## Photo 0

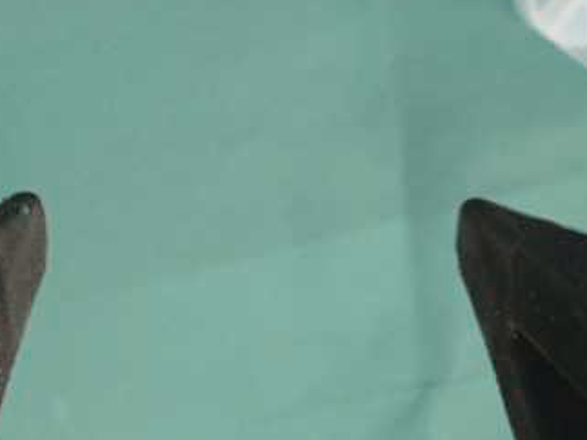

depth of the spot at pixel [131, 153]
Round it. 40 cm
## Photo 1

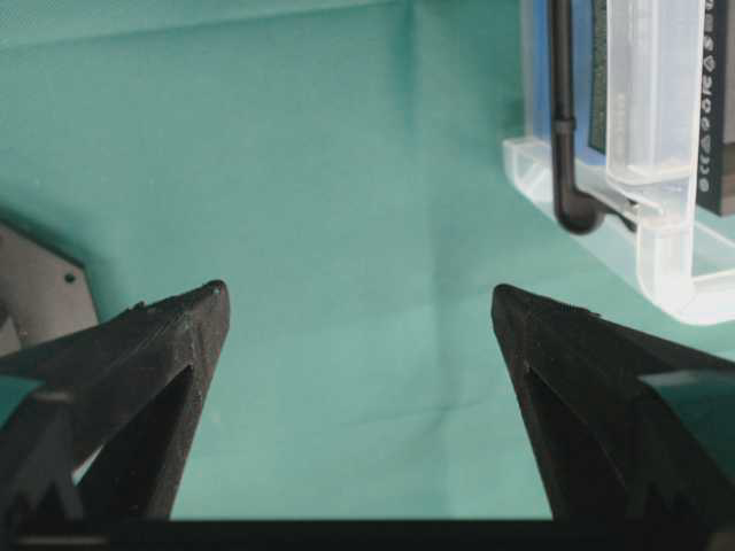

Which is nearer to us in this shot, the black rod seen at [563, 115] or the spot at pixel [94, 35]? The black rod seen at [563, 115]
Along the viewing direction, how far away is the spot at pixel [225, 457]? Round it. 45 cm
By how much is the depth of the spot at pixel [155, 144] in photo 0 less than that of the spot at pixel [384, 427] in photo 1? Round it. 7 cm
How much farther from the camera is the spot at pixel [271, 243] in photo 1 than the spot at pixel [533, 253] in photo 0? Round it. 27 cm
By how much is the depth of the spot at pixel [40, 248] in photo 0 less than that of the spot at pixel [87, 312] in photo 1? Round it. 22 cm
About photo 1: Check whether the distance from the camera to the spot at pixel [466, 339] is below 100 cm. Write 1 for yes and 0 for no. 1
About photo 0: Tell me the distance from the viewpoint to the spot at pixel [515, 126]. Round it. 43 cm
